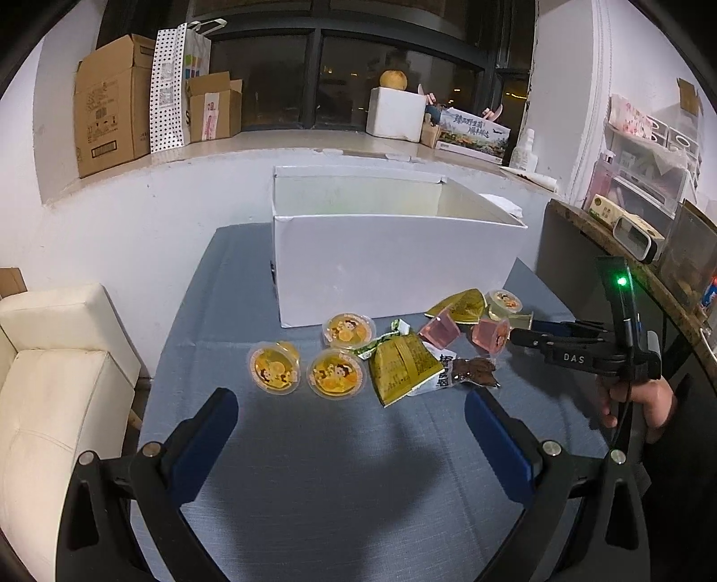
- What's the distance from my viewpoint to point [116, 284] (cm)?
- 50.2 cm
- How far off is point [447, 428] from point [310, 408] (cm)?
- 11.5 cm
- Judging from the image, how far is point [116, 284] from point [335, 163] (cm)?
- 60.3 cm
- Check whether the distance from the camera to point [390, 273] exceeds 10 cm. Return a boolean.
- true
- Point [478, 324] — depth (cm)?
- 27.6 cm
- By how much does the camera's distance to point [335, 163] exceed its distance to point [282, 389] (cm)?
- 25.6 cm
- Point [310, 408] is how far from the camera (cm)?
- 21.1 cm
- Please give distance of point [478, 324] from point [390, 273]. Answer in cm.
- 11.3 cm
